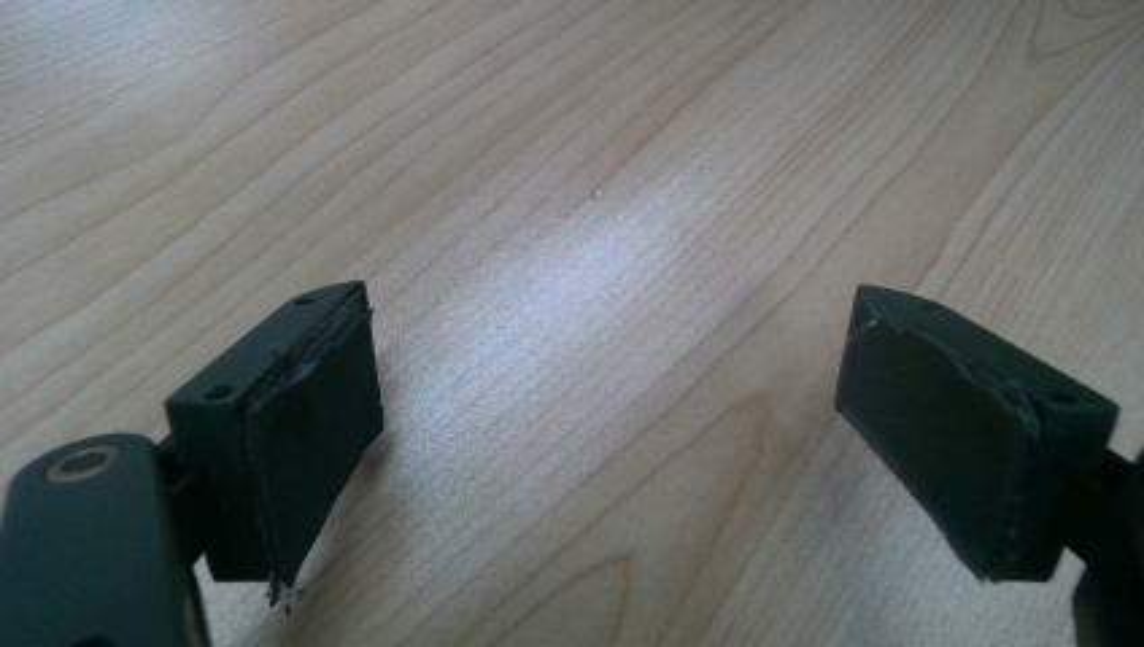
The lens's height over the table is 4.1 inches.
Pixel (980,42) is 0.0 inches above the table.
